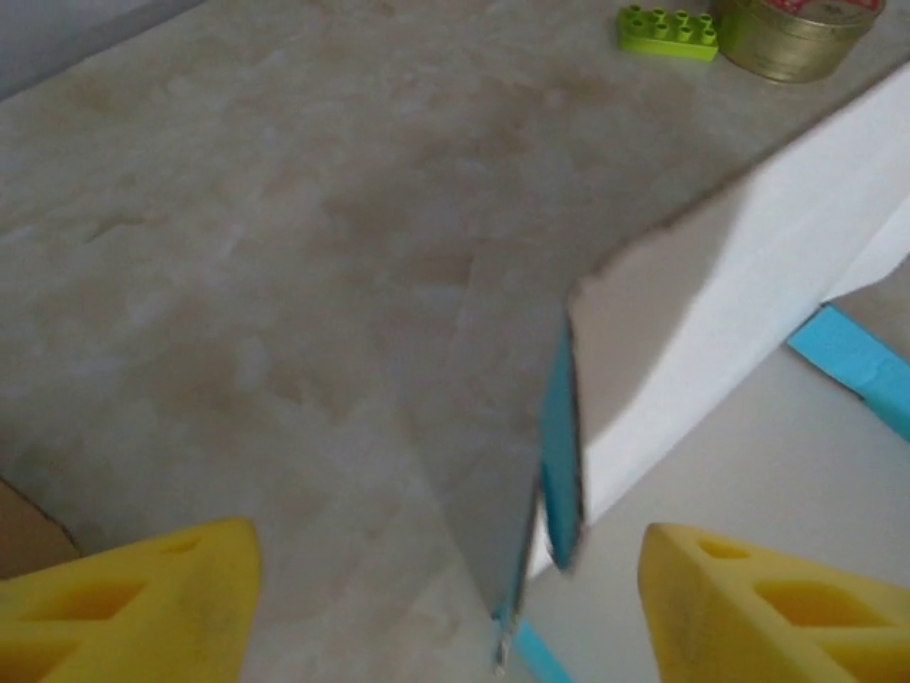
To centre the green brick at pixel (670,29) in the shot, which way should the camera pan, right or left?

right

In the unaltered camera image, is the green brick at pixel (670,29) to the left or right of the gripper?

right

If you swept your gaze across the photo from one side edge to the other, which edge, left or right, should you start from to reach the tin at pixel (796,29) as late as possible?

left

